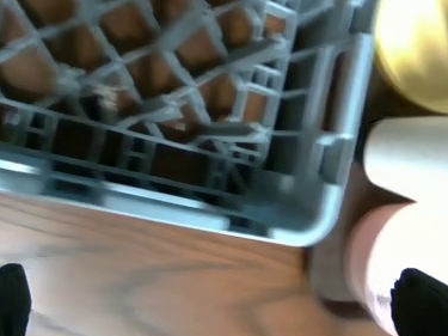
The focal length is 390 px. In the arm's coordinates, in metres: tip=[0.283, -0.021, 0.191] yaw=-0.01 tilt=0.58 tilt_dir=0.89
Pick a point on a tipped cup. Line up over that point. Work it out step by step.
Tipped cup: pixel (419, 160)
Spot straight below the gripper: (130, 213)
Error right in the picture ≈ 0.228 m
Error up in the picture ≈ 0.023 m
Picture right, in the arm's axes = (cos(yaw), sin(yaw)) = (cos(-0.01), sin(-0.01)) = (1.000, -0.010)
Picture up, in the arm's axes = (-sin(yaw), cos(yaw)) = (0.010, 1.000)
Move = error right × picture right + error up × picture up = 0.228 × (1.000, -0.010) + 0.023 × (0.010, 1.000) = (0.228, 0.021) m
Goal = tip + move = (0.283, -0.021) + (0.228, 0.021) = (0.511, 0.000) m
Distance to move = √(0.228² + 0.021²) = 0.229 m
Lined up to begin with (within 0.02 m)? 0.229 ≥ 0.02, so no
